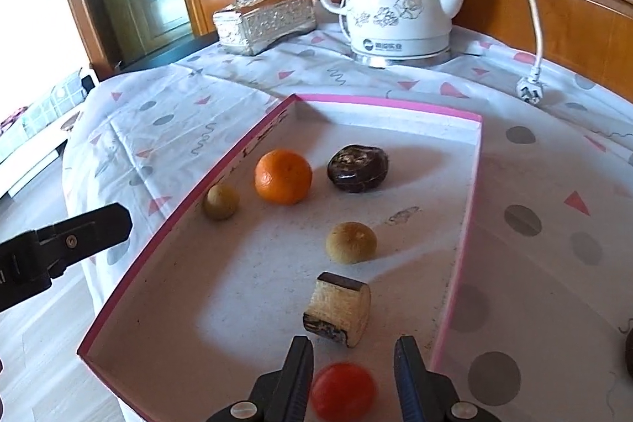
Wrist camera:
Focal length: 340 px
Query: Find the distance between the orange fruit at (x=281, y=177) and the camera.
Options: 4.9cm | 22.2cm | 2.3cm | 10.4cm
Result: 22.2cm
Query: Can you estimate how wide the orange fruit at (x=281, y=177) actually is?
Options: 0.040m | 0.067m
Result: 0.040m
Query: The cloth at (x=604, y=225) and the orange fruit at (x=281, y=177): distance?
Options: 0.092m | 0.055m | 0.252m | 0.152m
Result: 0.252m
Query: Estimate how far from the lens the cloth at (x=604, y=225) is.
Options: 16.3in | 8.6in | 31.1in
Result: 8.6in
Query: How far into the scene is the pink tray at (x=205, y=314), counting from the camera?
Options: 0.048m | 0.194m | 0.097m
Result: 0.194m
